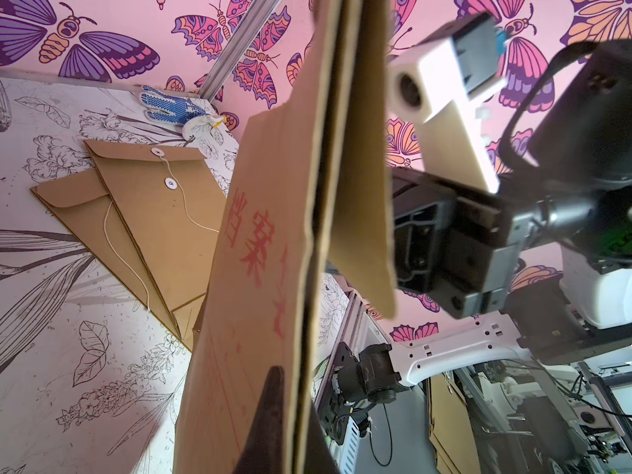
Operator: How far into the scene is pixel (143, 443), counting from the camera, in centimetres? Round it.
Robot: roughly 29 centimetres
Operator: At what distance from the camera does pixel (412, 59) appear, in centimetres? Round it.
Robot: roughly 14 centimetres
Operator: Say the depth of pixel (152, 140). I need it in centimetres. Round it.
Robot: roughly 51 centimetres
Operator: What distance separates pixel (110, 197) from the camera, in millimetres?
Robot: roughly 380 millimetres
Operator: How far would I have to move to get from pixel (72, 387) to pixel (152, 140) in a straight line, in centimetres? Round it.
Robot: roughly 43 centimetres
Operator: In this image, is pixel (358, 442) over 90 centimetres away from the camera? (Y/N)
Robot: N
